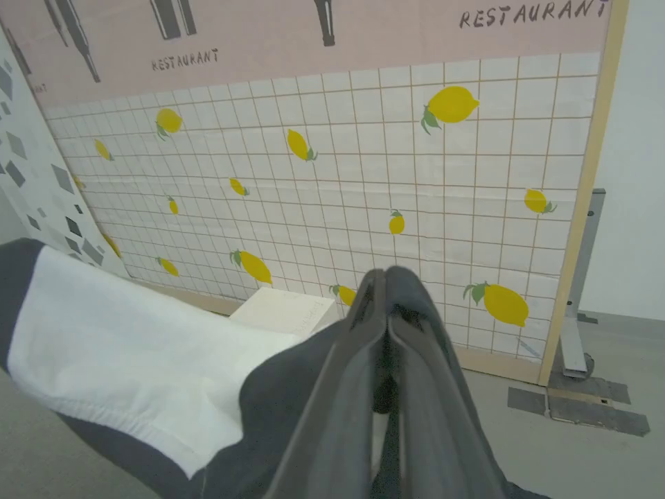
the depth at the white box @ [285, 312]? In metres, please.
Approximately 0.795 m
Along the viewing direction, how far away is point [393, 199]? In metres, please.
Approximately 0.593 m
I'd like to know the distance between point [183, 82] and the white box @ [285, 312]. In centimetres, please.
Approximately 51.4 cm
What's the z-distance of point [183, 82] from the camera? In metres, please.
Approximately 0.681 m
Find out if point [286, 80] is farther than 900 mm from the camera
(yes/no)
No
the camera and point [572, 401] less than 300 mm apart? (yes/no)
No
